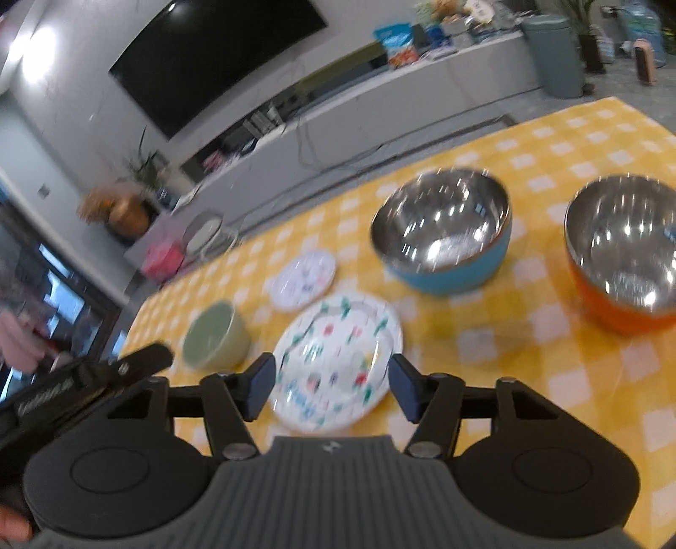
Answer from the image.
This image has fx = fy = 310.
proximity winner point [136, 294] vs point [268, 118] - Point [268, 118].
distance from camera to point [253, 46] - 1.19 metres.
point [417, 335] camera distance - 0.26 metres.
depth reading for point [193, 64] - 1.24 metres.
point [167, 99] distance to camera - 1.38 metres.
lens-to-point [93, 187] distance - 1.90 metres.
